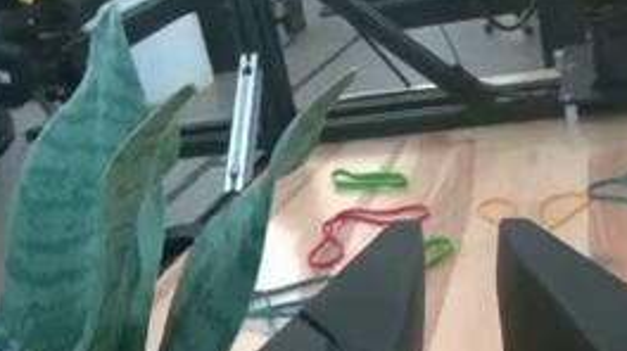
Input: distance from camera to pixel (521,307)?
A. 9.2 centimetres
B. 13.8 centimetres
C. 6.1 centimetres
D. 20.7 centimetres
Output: A.
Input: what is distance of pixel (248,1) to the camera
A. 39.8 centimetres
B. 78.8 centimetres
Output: B.
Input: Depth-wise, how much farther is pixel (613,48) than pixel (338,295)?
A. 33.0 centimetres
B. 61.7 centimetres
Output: B.
